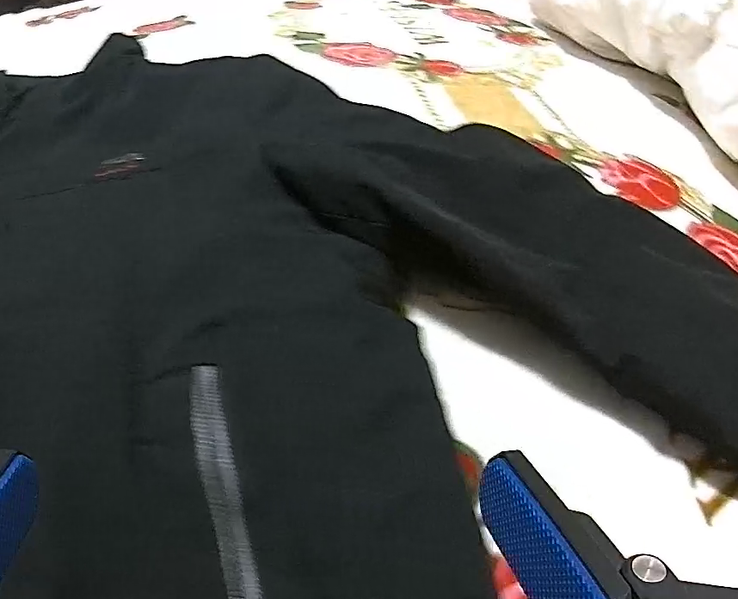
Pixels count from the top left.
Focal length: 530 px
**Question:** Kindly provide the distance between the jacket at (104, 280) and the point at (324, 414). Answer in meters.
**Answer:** 0.137 m

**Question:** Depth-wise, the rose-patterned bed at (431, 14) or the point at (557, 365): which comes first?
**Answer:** the point at (557, 365)

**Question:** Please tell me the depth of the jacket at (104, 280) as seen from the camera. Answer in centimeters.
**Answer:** 24.6 cm

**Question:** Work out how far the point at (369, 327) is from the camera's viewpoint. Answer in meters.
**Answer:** 0.233 m

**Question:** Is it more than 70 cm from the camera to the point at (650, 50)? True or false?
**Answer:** false

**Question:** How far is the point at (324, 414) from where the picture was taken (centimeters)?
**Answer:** 20.1 cm

